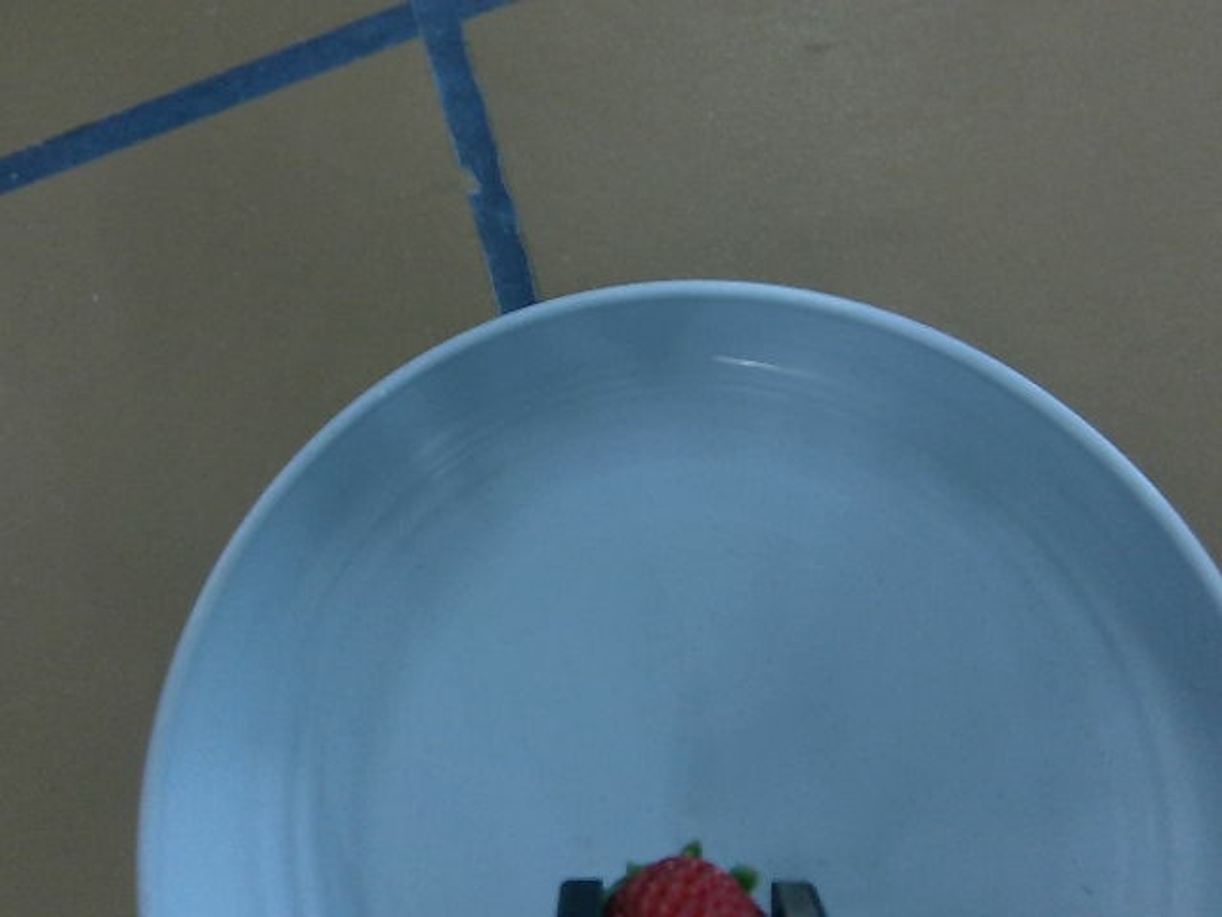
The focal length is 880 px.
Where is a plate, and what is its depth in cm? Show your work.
Position in the image: (745, 568)
Endpoints: (680, 281), (680, 843)
Apparent size = 843 - 281 = 562 px
Real size ~ 10.8 cm
Depth = focal length * real size / apparent size = 880 * 10.8 / 562 = 16.9 cm
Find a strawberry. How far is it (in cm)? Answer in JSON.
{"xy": [676, 887], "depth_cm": 13.9}
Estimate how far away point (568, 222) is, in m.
0.197
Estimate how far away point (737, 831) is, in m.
0.170
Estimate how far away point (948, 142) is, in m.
0.186
